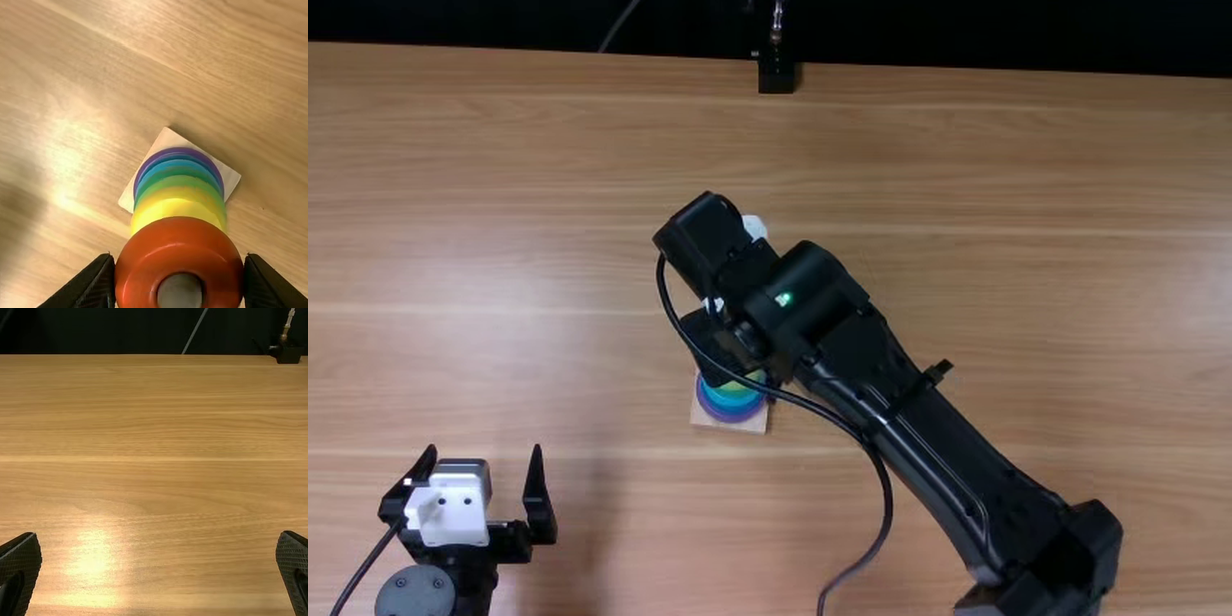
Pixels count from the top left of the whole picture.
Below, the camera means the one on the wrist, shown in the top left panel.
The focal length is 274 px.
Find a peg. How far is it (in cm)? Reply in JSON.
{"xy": [180, 297], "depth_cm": 8.3}
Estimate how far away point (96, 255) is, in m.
0.278
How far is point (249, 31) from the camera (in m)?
0.247
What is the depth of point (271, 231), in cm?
27.5
